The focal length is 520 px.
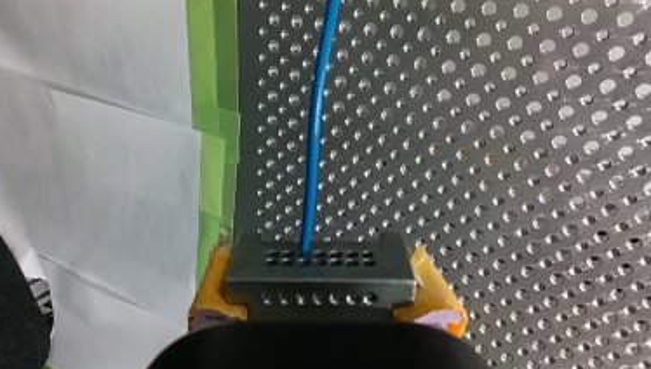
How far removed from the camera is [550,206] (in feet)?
1.22

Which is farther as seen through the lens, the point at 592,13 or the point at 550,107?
the point at 550,107

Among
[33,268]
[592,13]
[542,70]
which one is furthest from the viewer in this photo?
[33,268]

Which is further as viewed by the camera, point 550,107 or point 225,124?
point 225,124

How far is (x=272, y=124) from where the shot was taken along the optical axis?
1.461 ft

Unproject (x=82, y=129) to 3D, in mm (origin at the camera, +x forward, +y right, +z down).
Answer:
(549, -256, -58)

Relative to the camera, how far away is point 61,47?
1.733 ft

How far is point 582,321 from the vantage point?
390 mm

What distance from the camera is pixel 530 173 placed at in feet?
1.22

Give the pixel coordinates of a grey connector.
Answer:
[319, 270]

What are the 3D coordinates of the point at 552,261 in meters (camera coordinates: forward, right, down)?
(0.385, 0.165, 0.056)

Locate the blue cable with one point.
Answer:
[315, 133]

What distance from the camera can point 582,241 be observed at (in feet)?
1.22

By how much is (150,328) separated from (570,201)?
0.47 metres

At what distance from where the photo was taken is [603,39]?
12.97 inches

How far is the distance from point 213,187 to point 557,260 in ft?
0.99

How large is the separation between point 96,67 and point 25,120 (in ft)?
0.47

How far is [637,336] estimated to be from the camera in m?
0.38

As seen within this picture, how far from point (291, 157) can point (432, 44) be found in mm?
149
